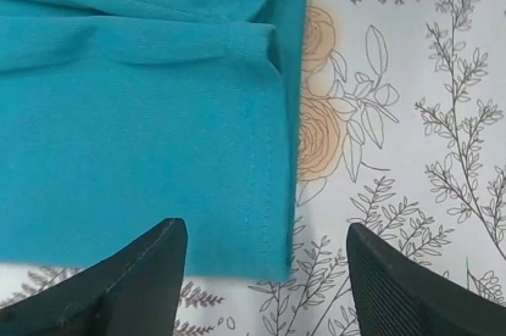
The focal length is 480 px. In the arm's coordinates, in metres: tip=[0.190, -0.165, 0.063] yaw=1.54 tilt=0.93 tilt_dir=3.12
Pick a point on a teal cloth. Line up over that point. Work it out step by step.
Teal cloth: at (94, 32)
Going straight down, the gripper lands at: (265, 224)
Error right in the picture ≈ -0.068 m
Error up in the picture ≈ 0.076 m
Picture right, in the arm's axes = (cos(yaw), sin(yaw)) = (cos(1.54), sin(1.54)) = (0.031, 1.000)
Picture up, in the arm's axes = (-sin(yaw), cos(yaw)) = (-1.000, 0.031)
Move = error right × picture right + error up × picture up = -0.068 × (0.031, 1.000) + 0.076 × (-1.000, 0.031) = (-0.078, -0.066) m
Goal = tip + move = (0.190, -0.165) + (-0.078, -0.066) = (0.112, -0.231) m
Length of the move = √((-0.078)² + (-0.066)²) = 0.102 m
Lined up before the move (within 0.02 m)? 0.102 ≥ 0.02, so no
